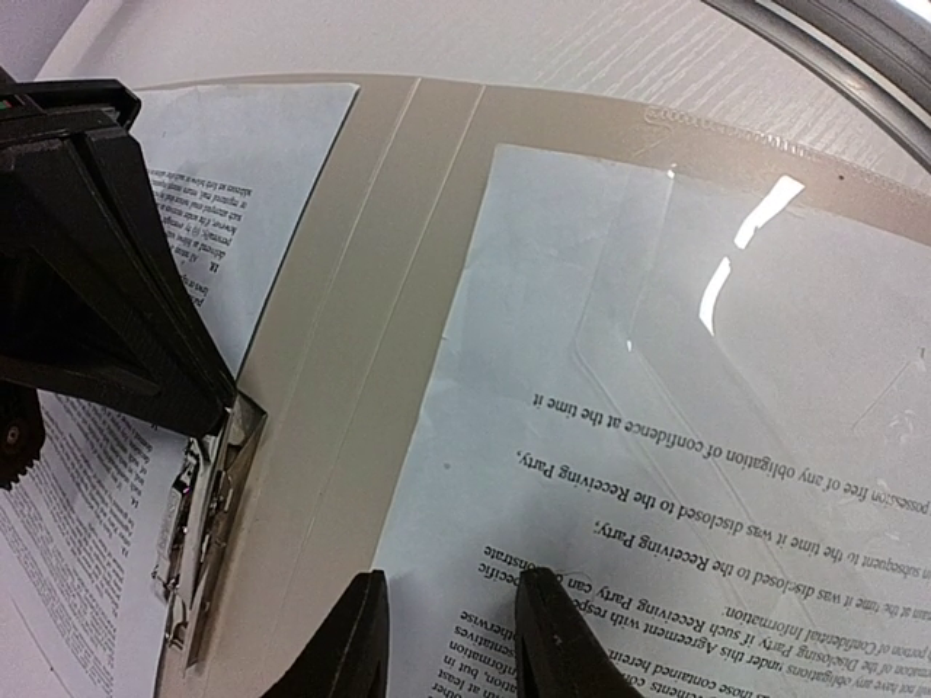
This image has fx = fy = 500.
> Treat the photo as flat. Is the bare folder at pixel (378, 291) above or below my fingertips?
above
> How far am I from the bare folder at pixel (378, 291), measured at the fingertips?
71 mm
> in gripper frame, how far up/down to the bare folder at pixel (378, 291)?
up 48 mm
